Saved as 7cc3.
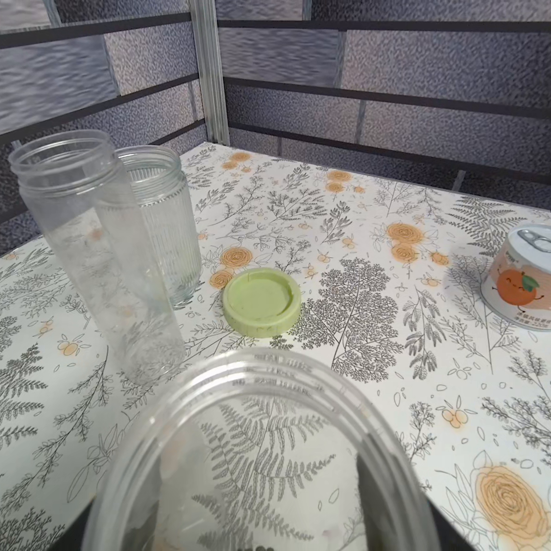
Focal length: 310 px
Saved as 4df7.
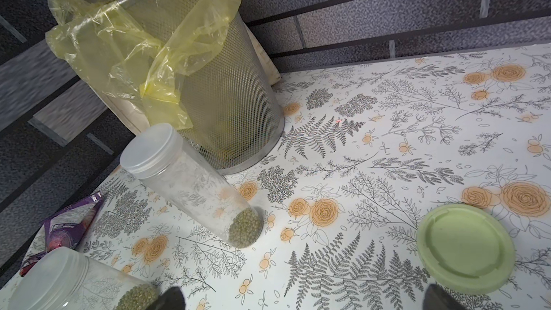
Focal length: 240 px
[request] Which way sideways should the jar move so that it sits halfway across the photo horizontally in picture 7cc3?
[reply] right
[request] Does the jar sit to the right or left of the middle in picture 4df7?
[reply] left
